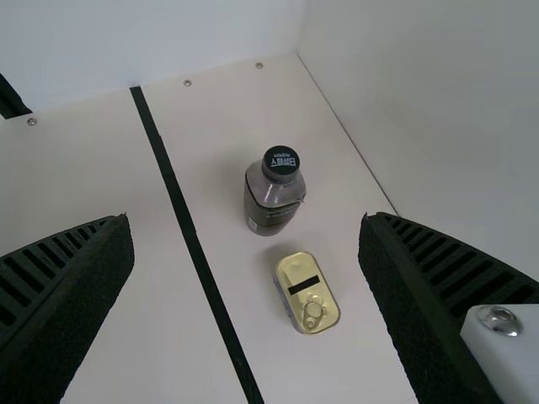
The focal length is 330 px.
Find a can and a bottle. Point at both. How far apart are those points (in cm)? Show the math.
Can: at (312, 306), depth ~ 40.9 cm
Bottle: at (274, 189), depth ~ 36.7 cm
Offset across the image ~ 15.1 cm
Depth offset = 40.9 - 36.7 = 4.2 cm
Straight-line distance = sqrt(offset across the image**2 + depth offset**2) = sqrt(15.1**2 + 4.2**2) = 15.7 cm
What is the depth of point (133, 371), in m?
0.396
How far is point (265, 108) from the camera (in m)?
0.587
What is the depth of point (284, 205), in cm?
38.6
